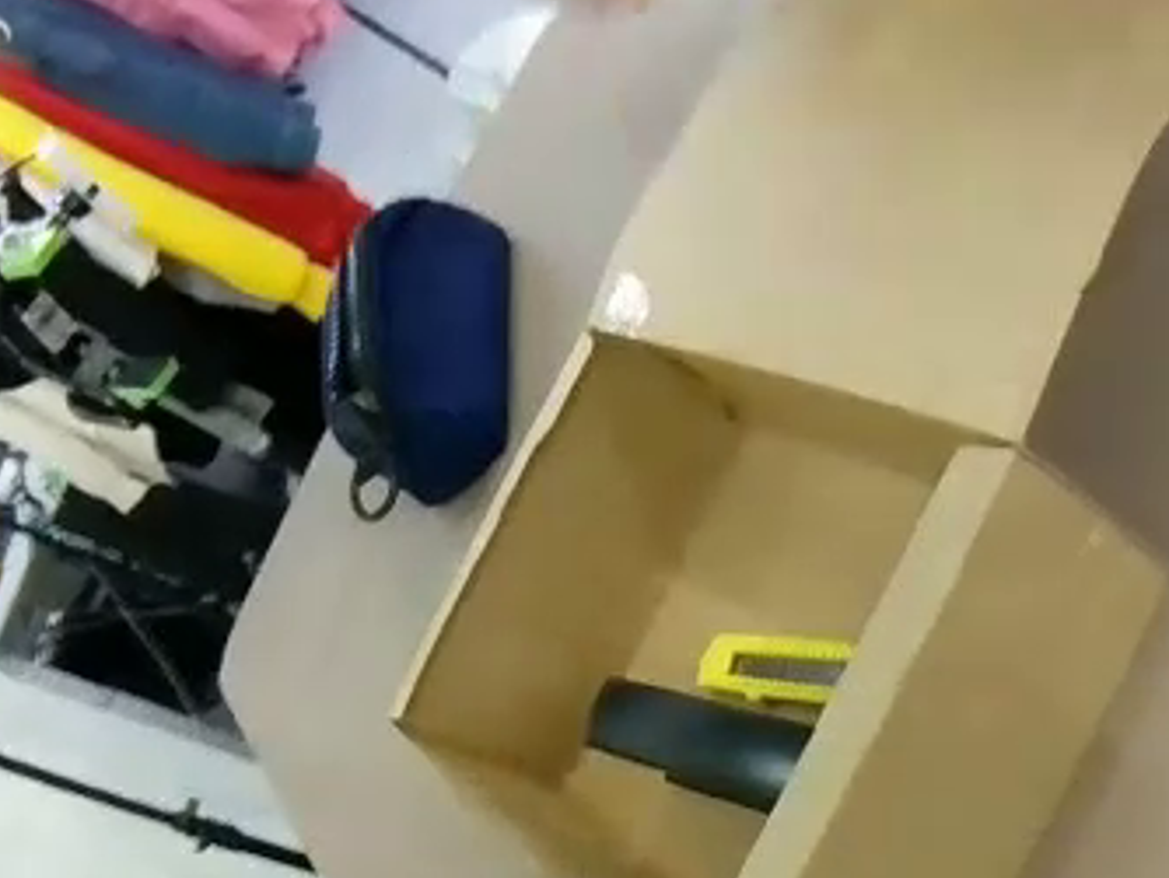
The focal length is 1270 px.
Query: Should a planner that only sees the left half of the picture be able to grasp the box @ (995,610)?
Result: No.
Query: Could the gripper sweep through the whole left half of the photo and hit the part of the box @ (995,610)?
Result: No.
